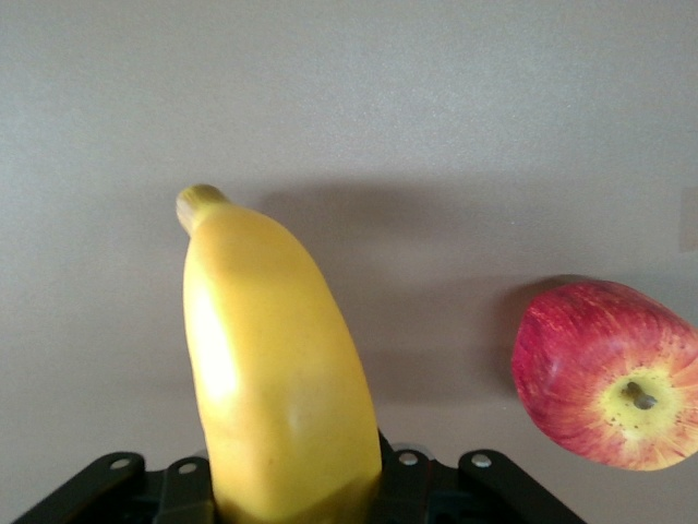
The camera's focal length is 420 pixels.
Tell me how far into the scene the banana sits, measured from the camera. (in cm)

Roughly 8.8 cm.

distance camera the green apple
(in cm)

I'd need a view that shows the green apple, and this one doesn't.

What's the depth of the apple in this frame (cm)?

That's 14.3 cm.

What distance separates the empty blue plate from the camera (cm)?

I can't see the empty blue plate here.

